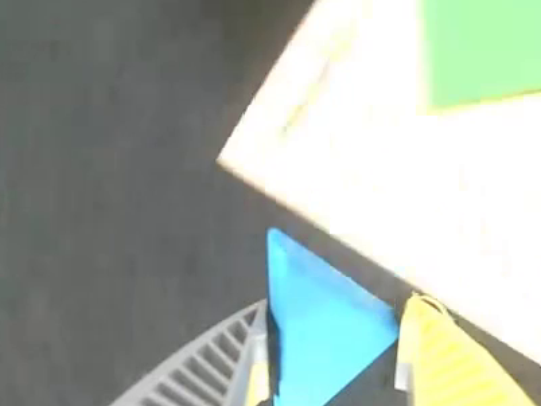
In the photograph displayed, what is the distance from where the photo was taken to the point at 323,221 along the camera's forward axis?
0.519 feet

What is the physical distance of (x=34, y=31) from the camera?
15.9cm

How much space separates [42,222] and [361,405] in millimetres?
105

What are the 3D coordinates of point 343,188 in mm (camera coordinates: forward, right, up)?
(155, 19, 4)

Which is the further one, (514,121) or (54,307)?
(54,307)

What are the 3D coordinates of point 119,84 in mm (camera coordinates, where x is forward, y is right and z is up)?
(160, -38, 30)

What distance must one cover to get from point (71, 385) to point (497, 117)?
0.15m

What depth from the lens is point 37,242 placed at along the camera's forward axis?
178 millimetres

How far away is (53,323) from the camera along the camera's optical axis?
0.609 feet

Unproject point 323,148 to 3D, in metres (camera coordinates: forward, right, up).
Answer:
(0.152, 0.013, 0.014)

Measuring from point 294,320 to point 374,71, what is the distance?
0.209 ft

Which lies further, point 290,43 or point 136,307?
point 136,307

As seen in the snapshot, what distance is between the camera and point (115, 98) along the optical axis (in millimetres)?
161

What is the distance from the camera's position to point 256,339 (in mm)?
112

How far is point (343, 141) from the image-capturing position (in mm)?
151

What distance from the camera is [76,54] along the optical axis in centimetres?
15.9

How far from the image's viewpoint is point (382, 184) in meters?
0.15

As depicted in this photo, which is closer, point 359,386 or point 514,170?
point 514,170

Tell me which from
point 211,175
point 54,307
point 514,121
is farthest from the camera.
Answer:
point 54,307

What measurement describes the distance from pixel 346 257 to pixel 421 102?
4.5 centimetres

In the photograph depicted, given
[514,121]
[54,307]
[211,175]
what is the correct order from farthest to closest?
[54,307]
[211,175]
[514,121]

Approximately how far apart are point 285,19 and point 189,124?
36mm

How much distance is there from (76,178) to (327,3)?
8.1cm
